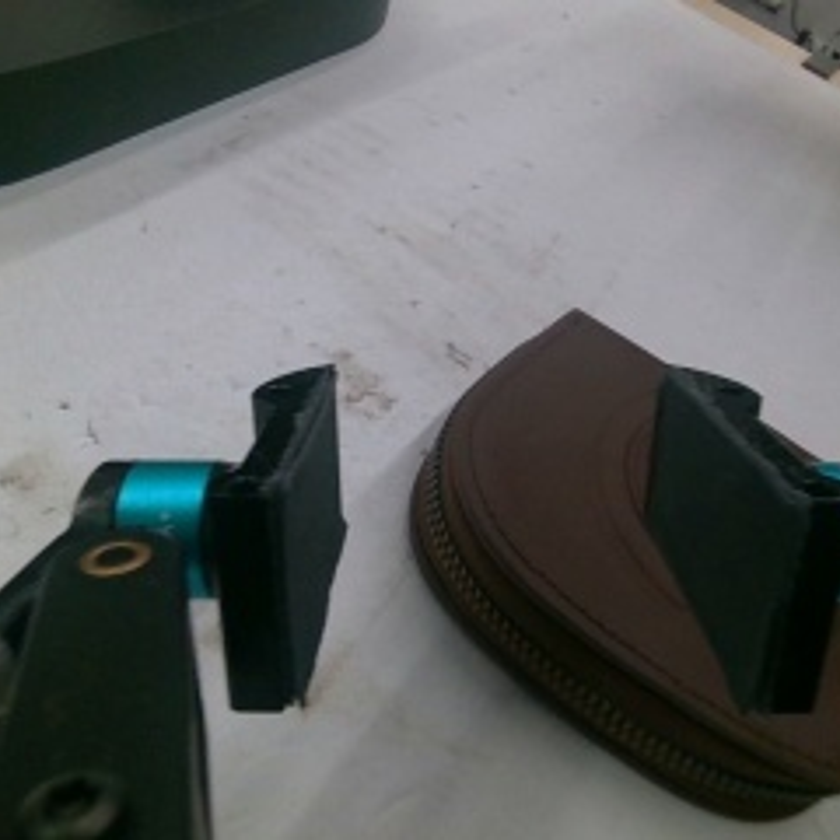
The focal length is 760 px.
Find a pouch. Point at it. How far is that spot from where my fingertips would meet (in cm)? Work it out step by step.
Where the fingertips would meet: at (495, 470), depth ~ 11.4 cm
Pouch: at (565, 526), depth ~ 14.1 cm
Forward = object depth - fingertip depth = 14.1 - 11.4 = 2.7 cm
Right of the fingertips ~ 1.5 cm
Down from the fingertips ~ 1.2 cm
Straight-line distance = sqrt(forward**2 + right**2 + down**2) = sqrt(2.7**2 + 1.5**2 + 1.2**2) = 3.3 cm
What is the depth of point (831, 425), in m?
0.23
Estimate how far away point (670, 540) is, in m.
0.10
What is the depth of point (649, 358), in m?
0.19
